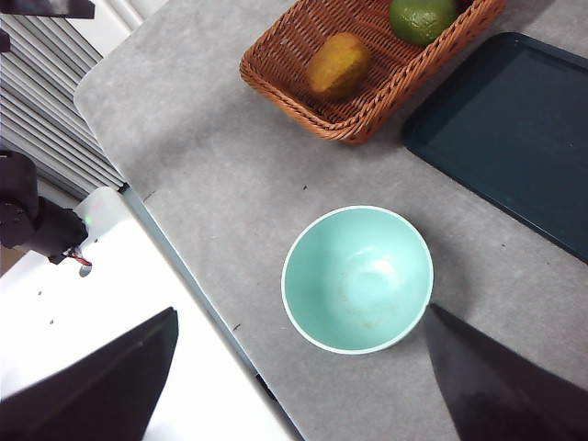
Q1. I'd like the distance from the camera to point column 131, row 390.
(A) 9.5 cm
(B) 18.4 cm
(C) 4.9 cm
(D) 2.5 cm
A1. (A)

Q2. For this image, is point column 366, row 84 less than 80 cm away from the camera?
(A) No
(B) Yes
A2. (B)

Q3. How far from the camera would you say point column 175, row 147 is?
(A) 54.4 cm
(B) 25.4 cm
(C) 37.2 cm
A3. (A)

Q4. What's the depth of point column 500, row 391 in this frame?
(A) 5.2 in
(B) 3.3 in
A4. (B)

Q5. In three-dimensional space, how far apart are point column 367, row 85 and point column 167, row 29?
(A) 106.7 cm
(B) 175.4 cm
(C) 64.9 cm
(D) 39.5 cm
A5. (D)

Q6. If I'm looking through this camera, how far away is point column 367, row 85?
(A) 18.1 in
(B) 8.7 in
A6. (A)

